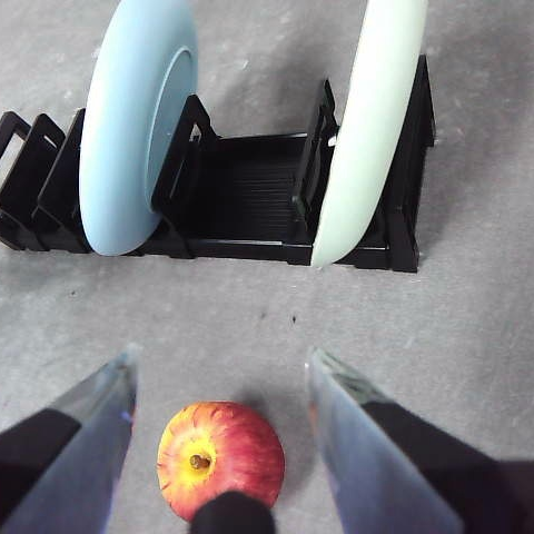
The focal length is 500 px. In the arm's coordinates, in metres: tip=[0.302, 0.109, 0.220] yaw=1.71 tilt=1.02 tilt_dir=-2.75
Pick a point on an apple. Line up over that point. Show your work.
Apple: pixel (219, 447)
Where the gripper would land: (354, 496)
Error right in the image ≈ -0.059 m
Error up in the image ≈ 0.018 m
Image right, in the arm's axes = (cos(yaw), sin(yaw)) = (cos(1.71), sin(1.71)) = (-0.139, 0.990)
Image up, in the arm's axes = (-sin(yaw), cos(yaw)) = (-0.990, -0.139)
Move = error right × image right + error up × image up = -0.059 × (-0.139, 0.990) + 0.018 × (-0.990, -0.139) = (-0.010, -0.061) m
Goal = tip + move = (0.302, 0.109) + (-0.010, -0.061) = (0.292, 0.048) m
Length of the move = √((-0.010)² + (-0.061)²) = 0.062 m
Lined up before the move (within 0.02 m)? 0.062 ≥ 0.02, so no
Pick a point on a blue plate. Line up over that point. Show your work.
Blue plate: pixel (145, 77)
Where the gripper would land: (354, 496)
Error right in the image ≈ -0.062 m
Error up in the image ≈ 0.200 m
Image right, in the arm's axes = (cos(yaw), sin(yaw)) = (cos(1.71), sin(1.71)) = (-0.139, 0.990)
Image up, in the arm's axes = (-sin(yaw), cos(yaw)) = (-0.990, -0.139)
Move = error right × image right + error up × image up = -0.062 × (-0.139, 0.990) + 0.200 × (-0.990, -0.139) = (-0.189, -0.089) m
Goal = tip + move = (0.302, 0.109) + (-0.189, -0.089) = (0.113, 0.020) m
Length of the move = √((-0.189)² + (-0.089)²) = 0.209 m
Lined up before the move (within 0.02 m)? 0.209 ≥ 0.02, so no
